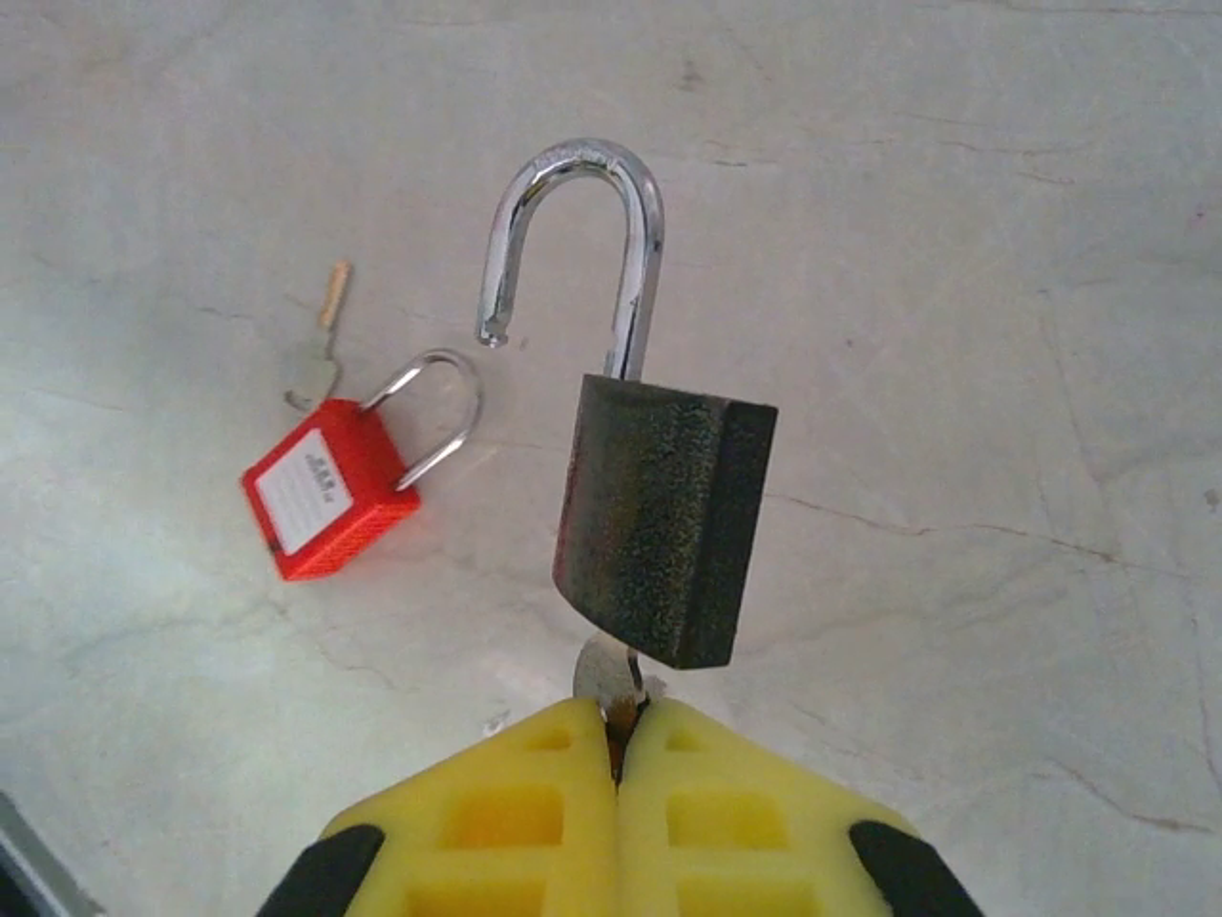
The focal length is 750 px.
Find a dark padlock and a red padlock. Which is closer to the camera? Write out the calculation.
Dark padlock: at (669, 467), depth ≈ 7.8 cm
Red padlock: at (333, 486), depth ≈ 21.8 cm
Compare the depths: 7.8 < 21.8
Answer: dark padlock
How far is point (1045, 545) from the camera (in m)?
0.160
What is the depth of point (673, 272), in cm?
19.8
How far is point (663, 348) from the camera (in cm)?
19.8
